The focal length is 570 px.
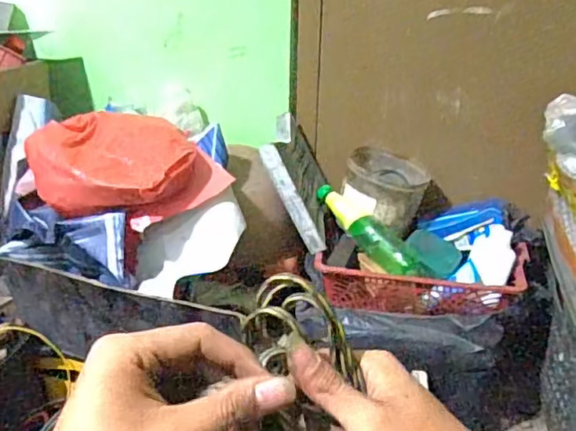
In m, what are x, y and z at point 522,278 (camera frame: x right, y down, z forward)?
(0.370, 0.100, 0.894)

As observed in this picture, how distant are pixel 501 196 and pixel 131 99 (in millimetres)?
706

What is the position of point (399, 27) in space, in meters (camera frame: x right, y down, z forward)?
(0.194, -0.327, 0.982)

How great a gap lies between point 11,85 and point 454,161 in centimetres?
75.6

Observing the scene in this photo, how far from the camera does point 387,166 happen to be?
105.9 cm

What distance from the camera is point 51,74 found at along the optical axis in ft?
3.26

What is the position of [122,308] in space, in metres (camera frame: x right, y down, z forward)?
(-0.240, 0.135, 0.822)

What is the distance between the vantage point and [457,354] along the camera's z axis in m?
0.88

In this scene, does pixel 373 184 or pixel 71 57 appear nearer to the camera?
pixel 373 184

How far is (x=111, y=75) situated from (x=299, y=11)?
0.38 metres

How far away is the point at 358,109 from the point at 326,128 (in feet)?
0.22

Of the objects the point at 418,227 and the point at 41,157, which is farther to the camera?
the point at 418,227

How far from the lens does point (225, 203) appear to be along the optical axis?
827mm

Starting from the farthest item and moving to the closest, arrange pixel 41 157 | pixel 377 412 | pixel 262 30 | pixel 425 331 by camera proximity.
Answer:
pixel 262 30 > pixel 425 331 > pixel 41 157 > pixel 377 412

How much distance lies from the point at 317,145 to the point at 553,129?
0.43 metres

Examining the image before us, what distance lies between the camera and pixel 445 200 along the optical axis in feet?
3.42

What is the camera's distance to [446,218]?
103.7 cm

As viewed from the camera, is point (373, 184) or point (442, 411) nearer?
point (442, 411)

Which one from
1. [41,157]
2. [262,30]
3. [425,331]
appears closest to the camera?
[41,157]

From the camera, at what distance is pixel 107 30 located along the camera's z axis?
105.1 cm

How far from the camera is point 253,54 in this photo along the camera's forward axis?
100.7 centimetres

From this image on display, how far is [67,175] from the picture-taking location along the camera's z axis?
30.57 inches

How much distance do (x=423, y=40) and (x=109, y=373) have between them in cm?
86.6
